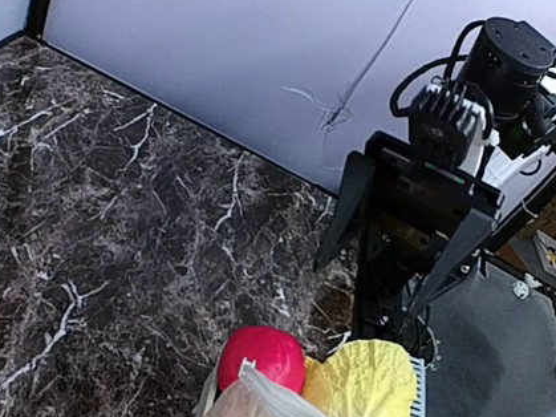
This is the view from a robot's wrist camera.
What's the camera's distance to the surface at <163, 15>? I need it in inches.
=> Roughly 28.6 inches from the viewpoint.
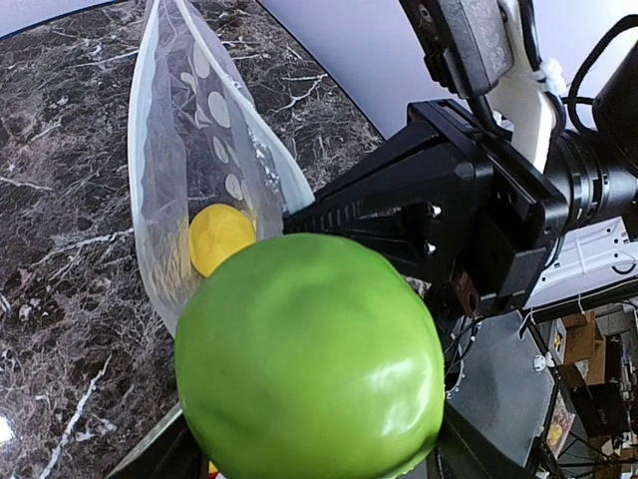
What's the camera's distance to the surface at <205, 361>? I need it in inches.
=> Roughly 2.6 inches from the viewpoint.
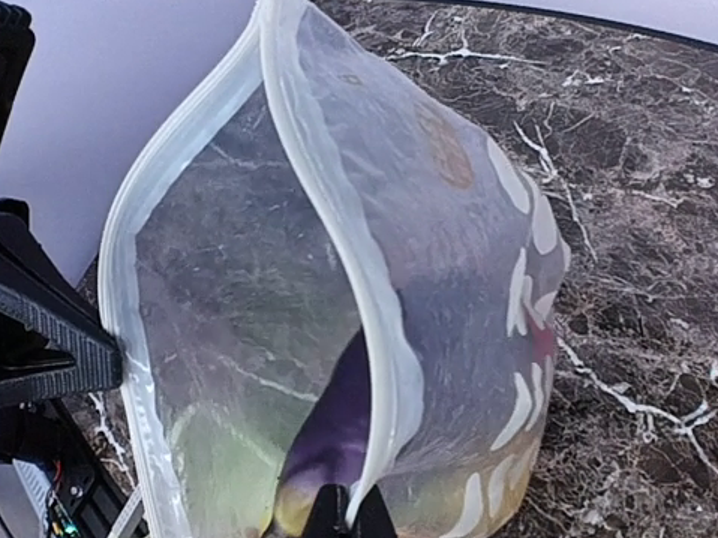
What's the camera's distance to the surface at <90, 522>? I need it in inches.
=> Roughly 18.4 inches from the viewpoint.
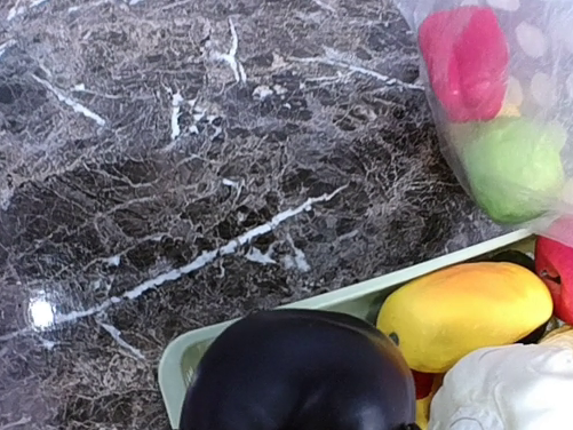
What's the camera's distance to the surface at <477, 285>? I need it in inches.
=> Roughly 7.2 inches from the viewpoint.
